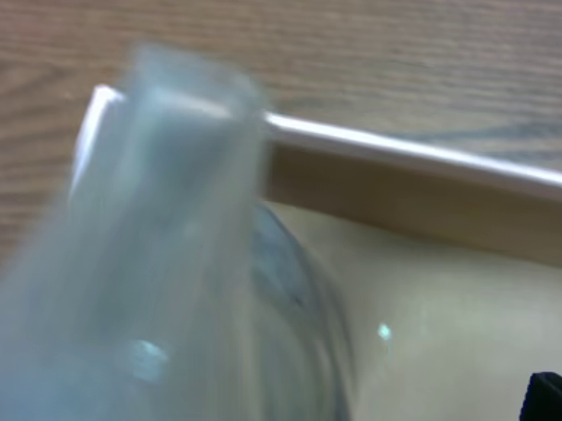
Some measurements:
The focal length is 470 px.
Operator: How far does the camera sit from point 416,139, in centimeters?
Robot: 20.6 cm
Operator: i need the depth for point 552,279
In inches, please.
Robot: 7.2 in
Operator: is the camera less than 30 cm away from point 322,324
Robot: yes
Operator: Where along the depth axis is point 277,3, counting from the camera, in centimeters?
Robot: 22.9 cm
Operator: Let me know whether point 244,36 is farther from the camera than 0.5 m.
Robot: no
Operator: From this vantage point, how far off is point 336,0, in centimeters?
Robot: 22.5 cm
